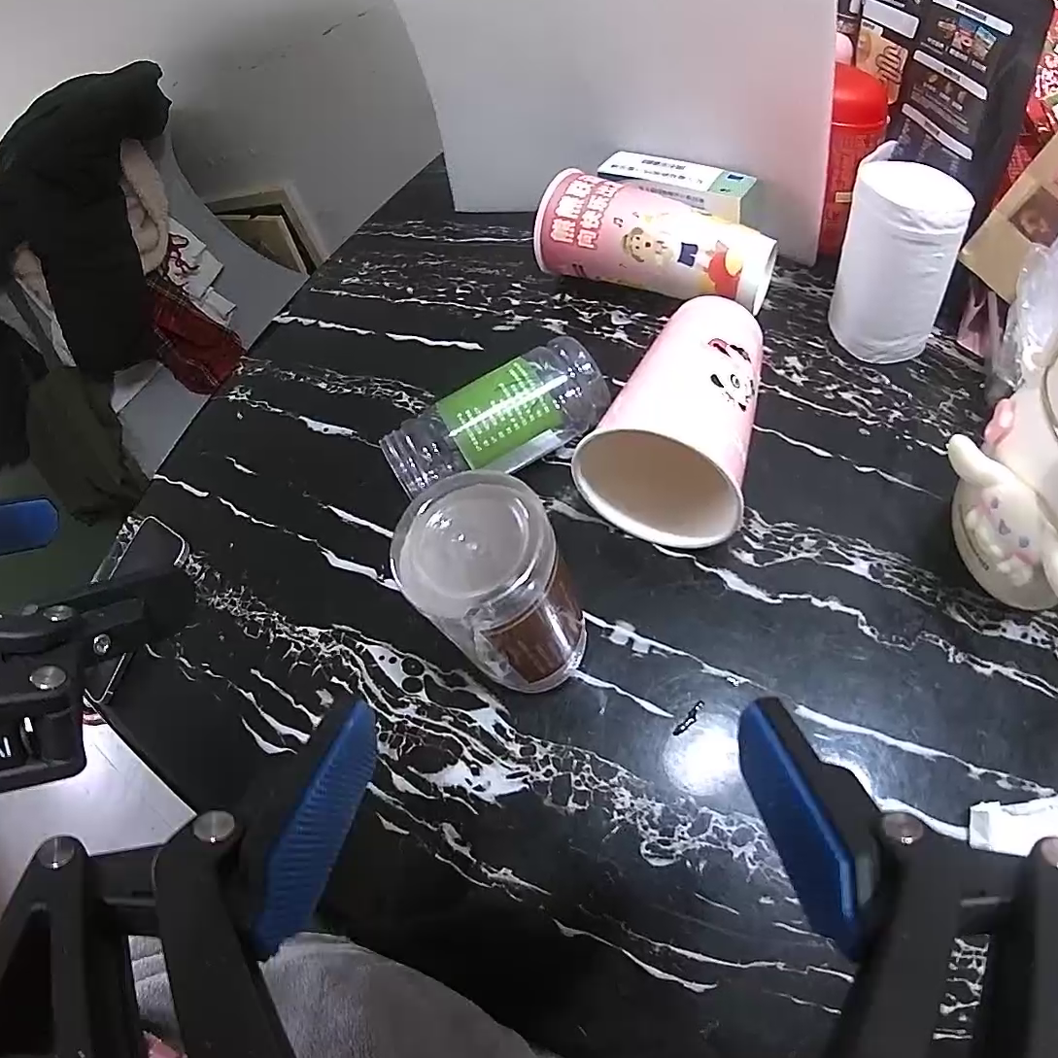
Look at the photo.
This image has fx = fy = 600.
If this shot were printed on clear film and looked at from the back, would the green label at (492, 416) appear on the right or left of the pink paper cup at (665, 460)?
Right.
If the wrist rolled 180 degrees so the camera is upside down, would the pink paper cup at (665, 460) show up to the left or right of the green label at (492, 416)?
Left.
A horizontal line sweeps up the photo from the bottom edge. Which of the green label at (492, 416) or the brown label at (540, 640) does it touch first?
The brown label.
